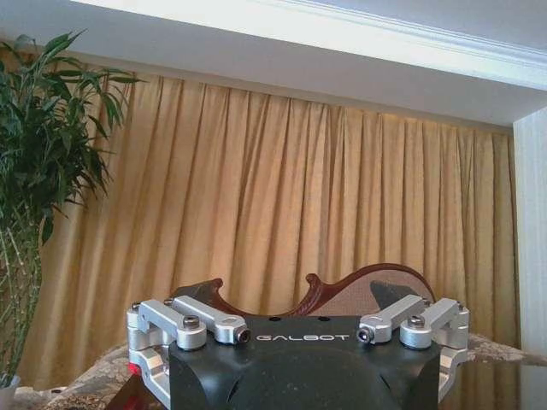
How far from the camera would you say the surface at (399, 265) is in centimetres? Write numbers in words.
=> Two hundred eleven centimetres
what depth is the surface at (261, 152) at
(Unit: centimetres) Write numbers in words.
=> Two hundred sixty-four centimetres
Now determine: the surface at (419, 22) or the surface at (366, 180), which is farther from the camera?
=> The surface at (366, 180)
